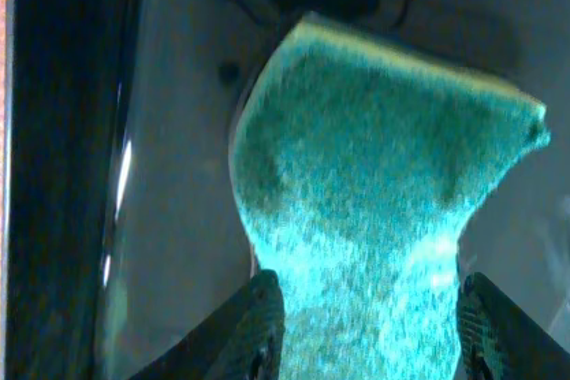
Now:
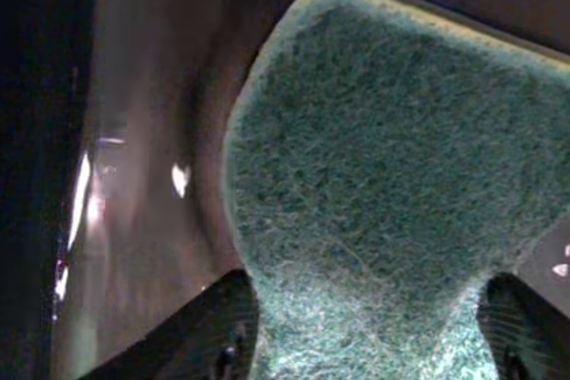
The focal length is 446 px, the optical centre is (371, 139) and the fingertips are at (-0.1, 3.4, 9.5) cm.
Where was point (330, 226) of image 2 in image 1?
[310, 203]
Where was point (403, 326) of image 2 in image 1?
[366, 275]
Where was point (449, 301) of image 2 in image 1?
[400, 257]
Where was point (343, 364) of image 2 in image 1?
[323, 307]
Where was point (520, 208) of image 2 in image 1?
[450, 190]
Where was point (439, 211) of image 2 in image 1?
[388, 192]
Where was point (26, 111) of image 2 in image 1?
[91, 120]
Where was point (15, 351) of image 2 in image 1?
[74, 301]
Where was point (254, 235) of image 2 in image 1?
[255, 211]
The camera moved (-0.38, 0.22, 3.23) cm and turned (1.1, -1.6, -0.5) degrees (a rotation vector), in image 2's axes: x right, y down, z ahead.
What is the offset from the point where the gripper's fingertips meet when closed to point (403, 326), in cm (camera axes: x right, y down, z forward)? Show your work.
Same point in image 1: (366, 275)
Lens distortion: small
Corrected for the turn = (366, 275) rotated by (-1.1, 1.6, 0.5) degrees = (377, 284)
Parallax in y = 284 - 326 = -42 px
Pixels from centre = 284 - 139 = 145 px
Depth = (focal length * move down - pixels from centre * move ahead) / parallax = (446 * 0.22 - 145 * 3.23) / (-42) = (98.12 - 468.35) / (-42) = -370.23 / (-42) = 8.8 cm
Right of the camera = (x - centre x) * depth / focal length = (403 - 371) * 8.8 / 446 = 0.6 cm
Down from the camera = (y - centre y) * depth / focal length = (326 - 139) * 8.8 / 446 = 3.7 cm
Offset = (right, down, depth) - fingertips = (0.6, 3.7, 8.8) - (-0.1, 3.4, 9.5) = (0.7, 0.3, -0.7) cm
Between the fingers? yes
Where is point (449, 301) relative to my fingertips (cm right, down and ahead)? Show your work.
Same point in image 1: (400, 257)
Lens distortion: small
Corrected for the turn = (400, 257) rotated by (-1.1, 1.6, 0.5) degrees = (412, 267)
Parallax in x = 412 - 449 = -37 px
Pixels from centre = 412 - 371 = 41 px
Depth = (focal length * move right - pixels from centre * move ahead) / parallax = (446 * (-0.38) - 41 * 3.23) / (-37) = (-169.48 - 132.43) / (-37) = -301.91 / (-37) = 8.2 cm
Right of the camera = (x - centre x) * depth / focal length = (449 - 371) * 8.2 / 446 = 1.4 cm
Down from the camera = (y - centre y) * depth / focal length = (301 - 139) * 8.2 / 446 = 3.0 cm
Offset = (right, down, depth) - fingertips = (1.4, 3.0, 8.2) - (-0.1, 3.4, 9.5) = (1.5, -0.4, -1.3) cm
Between the fingers? yes
